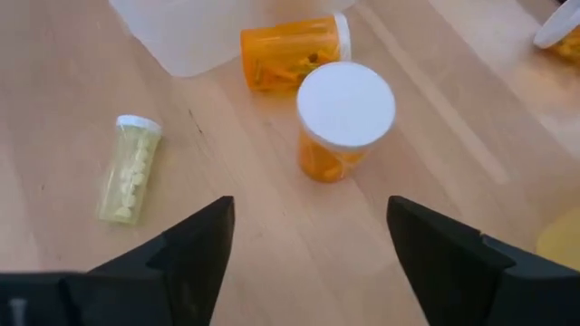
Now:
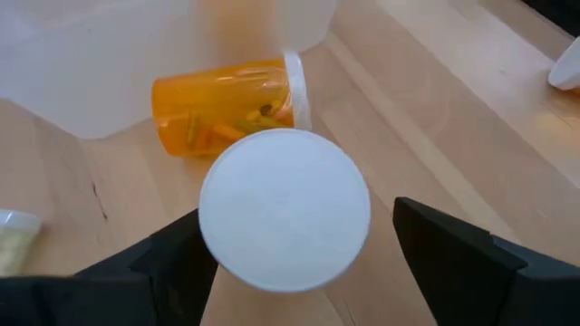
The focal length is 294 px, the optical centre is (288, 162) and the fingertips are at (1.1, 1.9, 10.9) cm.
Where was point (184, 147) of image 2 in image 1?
[253, 83]
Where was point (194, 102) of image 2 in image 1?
[270, 49]
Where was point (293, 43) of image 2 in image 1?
[332, 5]
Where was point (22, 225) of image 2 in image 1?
[154, 131]
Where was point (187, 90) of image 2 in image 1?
[265, 40]
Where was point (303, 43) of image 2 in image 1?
[340, 5]
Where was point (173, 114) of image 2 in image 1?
[255, 57]
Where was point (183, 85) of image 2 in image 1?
[262, 37]
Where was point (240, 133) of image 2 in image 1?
[293, 74]
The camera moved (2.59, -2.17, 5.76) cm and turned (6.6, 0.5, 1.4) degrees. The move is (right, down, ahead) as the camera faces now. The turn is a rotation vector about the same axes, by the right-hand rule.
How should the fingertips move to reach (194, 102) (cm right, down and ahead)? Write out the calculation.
Match in image 1: (270, 49)
Lens distortion: small
Corrected for the turn = (270, 49) rotated by (-6.6, -0.5, -1.4) degrees = (266, 87)
Disparity in x = 266 - 194 = 72 px
Pixels from centre = 266 - 288 = -22 px
Depth = (focal length · move right - pixels from centre · move ahead) / disparity = (294 · 2.59 - (-22) · 5.76) / 72 = (761.46 - (-126.72)) / 72 = 888.18 / 72 = 12.3 cm
Right of the camera = (x - centre x) · depth / focal length = (194 - 288) · 12.3 / 294 = -3.9 cm
Down from the camera = (y - centre y) · depth / focal length = (102 - 162) · 12.3 / 294 = -2.5 cm
Offset = (right, down, depth) - fingertips = (-3.9, -2.5, 12.3) - (1.1, 1.9, 10.9) = (-5.0, -4.4, 1.4) cm
Is that point where the fingertips would close? no
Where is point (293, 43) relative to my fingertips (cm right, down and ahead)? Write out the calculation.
Match in image 1: (332, 5)
Lens distortion: small
Corrected for the turn = (332, 5) rotated by (-6.6, -0.5, -1.4) degrees = (324, 45)
Disparity in x = 324 - 293 = 31 px
Pixels from centre = 324 - 288 = 36 px
Depth = (focal length · move right - pixels from centre · move ahead) / disparity = (294 · 2.59 - 36 · 5.76) / 31 = (761.46 - 207.36) / 31 = 554.1 / 31 = 17.9 cm
Right of the camera = (x - centre x) · depth / focal length = (293 - 288) · 17.9 / 294 = 0.3 cm
Down from the camera = (y - centre y) · depth / focal length = (43 - 162) · 17.9 / 294 = -7.2 cm
Offset = (right, down, depth) - fingertips = (0.3, -7.2, 17.9) - (1.1, 1.9, 10.9) = (-0.8, -9.1, 7.0) cm
Is that point where the fingertips would close? no
